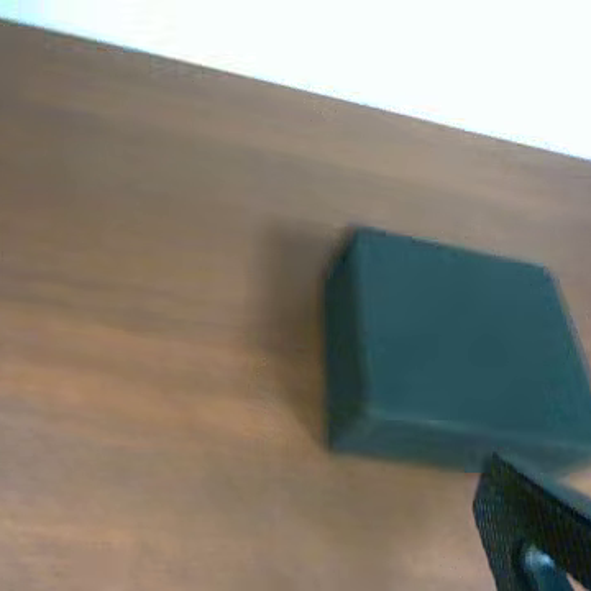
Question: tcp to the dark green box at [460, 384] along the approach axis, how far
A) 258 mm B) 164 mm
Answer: A) 258 mm

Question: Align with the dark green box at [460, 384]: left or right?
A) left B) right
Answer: B) right

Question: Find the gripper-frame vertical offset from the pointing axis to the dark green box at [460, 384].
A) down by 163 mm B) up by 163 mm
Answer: A) down by 163 mm

